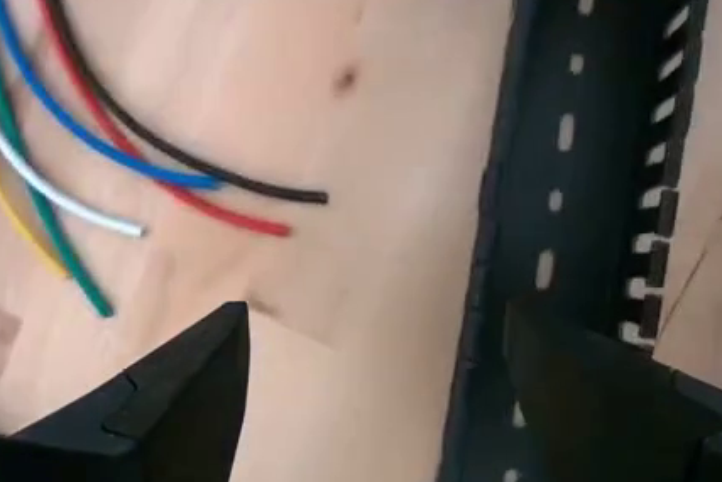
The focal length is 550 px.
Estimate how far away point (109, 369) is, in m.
0.23
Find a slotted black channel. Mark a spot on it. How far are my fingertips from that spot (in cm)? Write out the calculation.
Where the fingertips would meet: pixel (384, 327), depth ≈ 11.0 cm
Slotted black channel: pixel (579, 195), depth ≈ 19.4 cm
Forward = object depth − fingertip depth = 19.4 − 11.0 = 8.4 cm
Right of the fingertips ≈ 7.7 cm
Down from the fingertips ≈ -3.2 cm
Straight-line distance = √(forward² + right² + down²) = √(8.4² + 7.7² + (-3.2)²) = 11.8 cm
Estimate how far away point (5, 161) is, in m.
0.24
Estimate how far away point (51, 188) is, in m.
0.23
